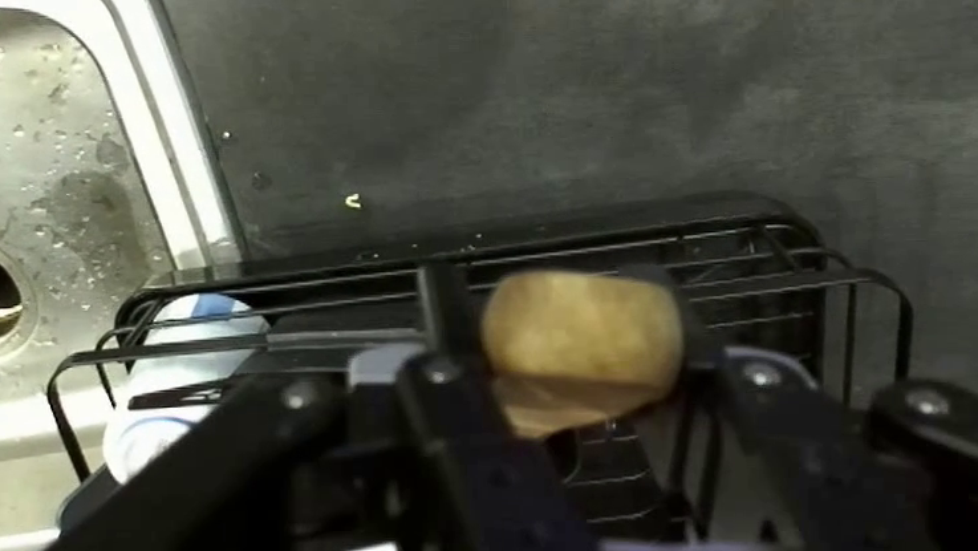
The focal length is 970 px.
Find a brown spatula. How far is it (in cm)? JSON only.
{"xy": [583, 328], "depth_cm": 13.7}
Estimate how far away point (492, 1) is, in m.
0.488
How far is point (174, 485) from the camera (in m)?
0.102
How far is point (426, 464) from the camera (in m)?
0.106
